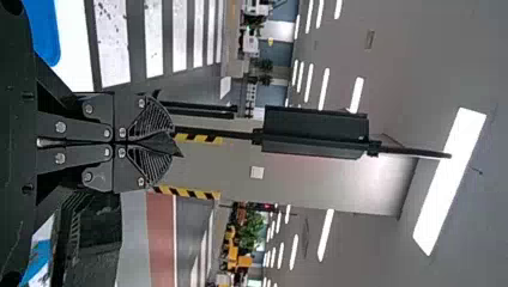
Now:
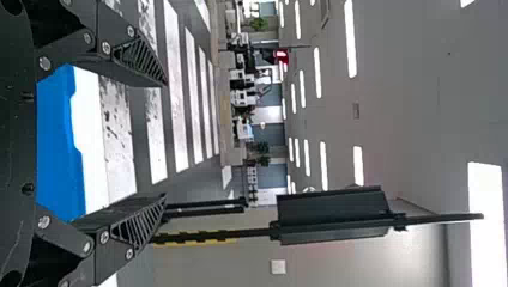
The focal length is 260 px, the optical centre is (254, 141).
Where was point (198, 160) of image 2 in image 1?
[197, 64]
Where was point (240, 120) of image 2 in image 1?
[247, 30]
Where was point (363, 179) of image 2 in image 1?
[356, 111]
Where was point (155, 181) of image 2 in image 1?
[150, 75]
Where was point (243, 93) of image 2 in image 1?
[256, 0]
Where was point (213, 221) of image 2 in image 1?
[203, 122]
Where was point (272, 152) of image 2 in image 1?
[275, 72]
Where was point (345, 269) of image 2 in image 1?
[316, 184]
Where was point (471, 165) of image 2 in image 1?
[460, 111]
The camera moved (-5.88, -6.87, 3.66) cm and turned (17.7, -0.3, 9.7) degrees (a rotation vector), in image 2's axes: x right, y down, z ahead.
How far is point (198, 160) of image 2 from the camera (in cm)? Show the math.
Match in image 1: (197, 64)
Lens distortion: small
Corrected for the turn = (197, 64) rotated by (-17.7, 0.3, -9.7) degrees = (195, 156)
Disparity in y = 156 − 160 = -4 px, too small to triangulate
Depth by eye ≈ 426.3 cm
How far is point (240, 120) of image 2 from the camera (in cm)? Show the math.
Match in image 1: (247, 30)
Lens distortion: small
Corrected for the turn = (247, 30) rotated by (-17.7, 0.3, -9.7) degrees = (238, 118)
Disparity in x = 238 − 240 = -2 px, too small to triangulate
Depth by eye ≈ 881.0 cm
